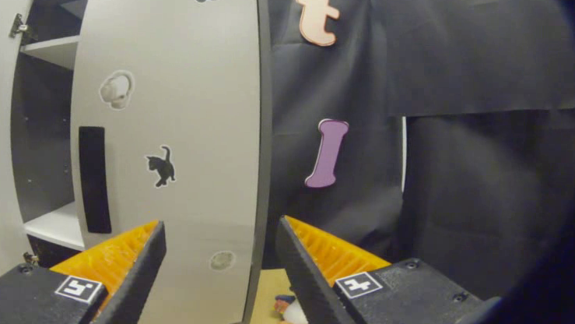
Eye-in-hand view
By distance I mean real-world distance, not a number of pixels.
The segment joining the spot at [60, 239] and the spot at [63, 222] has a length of 10 cm.
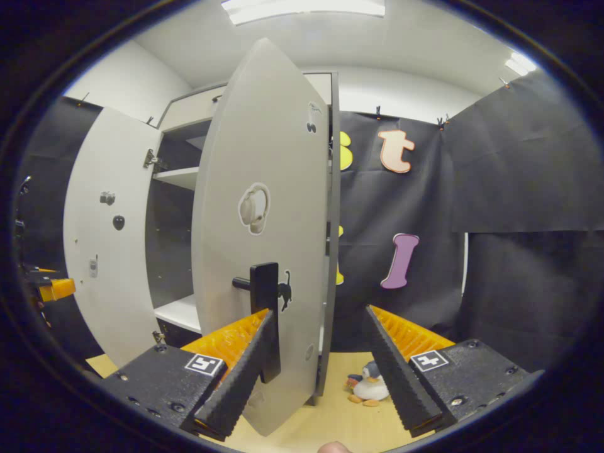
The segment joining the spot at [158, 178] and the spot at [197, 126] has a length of 21 cm.
